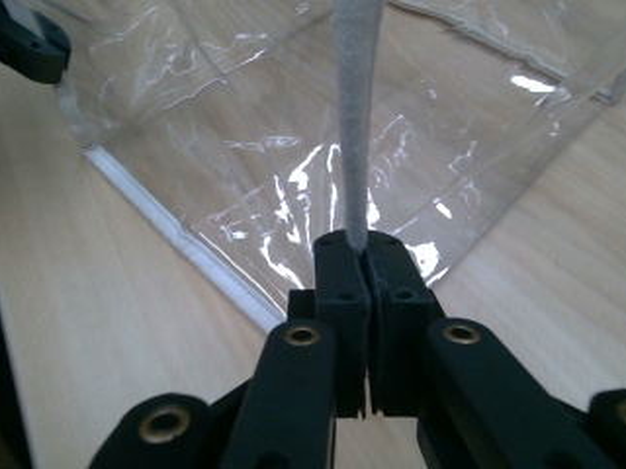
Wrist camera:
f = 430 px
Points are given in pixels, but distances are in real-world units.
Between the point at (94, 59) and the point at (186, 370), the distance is 24 centimeters.
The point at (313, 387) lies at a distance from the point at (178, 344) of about 14 centimeters.
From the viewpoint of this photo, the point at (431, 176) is 23 centimeters away.
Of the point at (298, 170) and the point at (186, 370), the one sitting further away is the point at (298, 170).
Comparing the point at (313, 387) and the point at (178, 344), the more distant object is the point at (178, 344).
